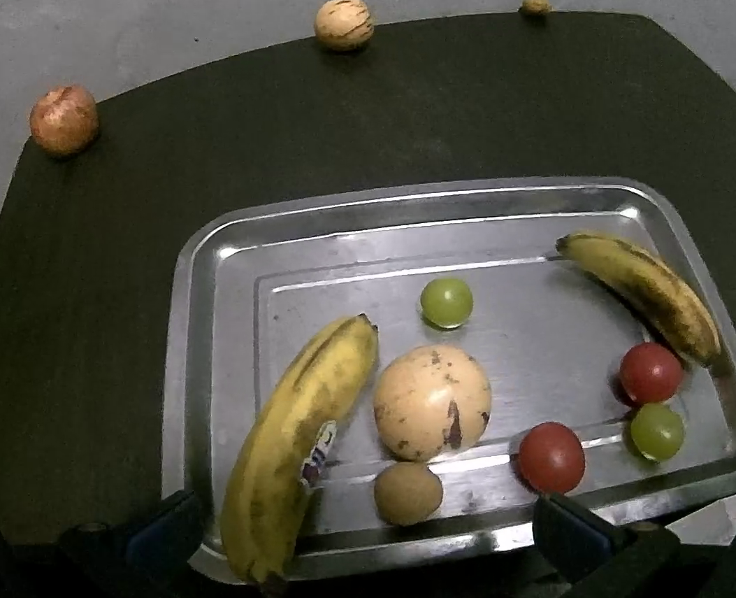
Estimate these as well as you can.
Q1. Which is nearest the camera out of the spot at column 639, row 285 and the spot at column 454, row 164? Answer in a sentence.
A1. That's the spot at column 639, row 285.

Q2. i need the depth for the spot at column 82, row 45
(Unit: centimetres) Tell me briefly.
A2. About 42.6 centimeters from the camera.

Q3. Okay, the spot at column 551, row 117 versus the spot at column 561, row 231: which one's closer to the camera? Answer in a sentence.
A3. The spot at column 561, row 231 is nearer the lens.

